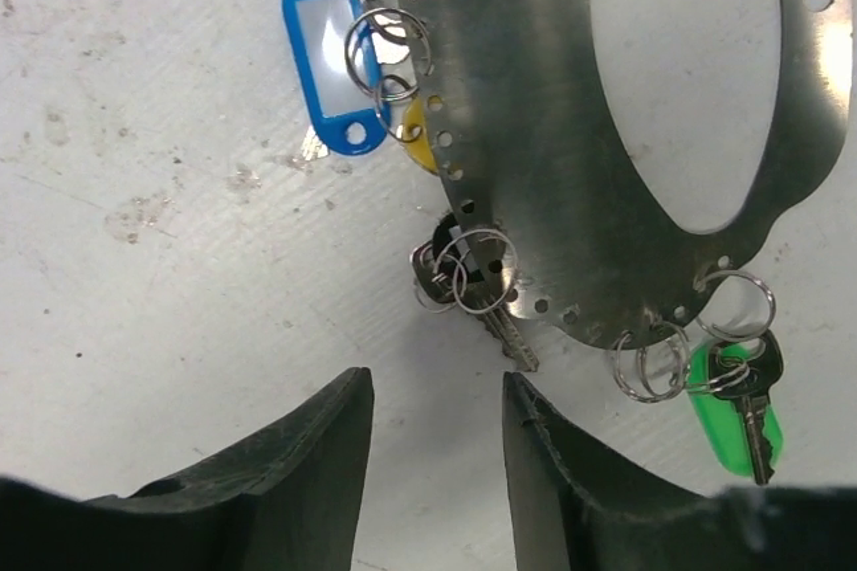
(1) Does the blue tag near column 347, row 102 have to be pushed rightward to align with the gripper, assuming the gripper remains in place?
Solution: yes
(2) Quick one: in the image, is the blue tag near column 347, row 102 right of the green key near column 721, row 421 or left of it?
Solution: left
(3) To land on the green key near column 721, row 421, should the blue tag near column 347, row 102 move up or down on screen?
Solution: down
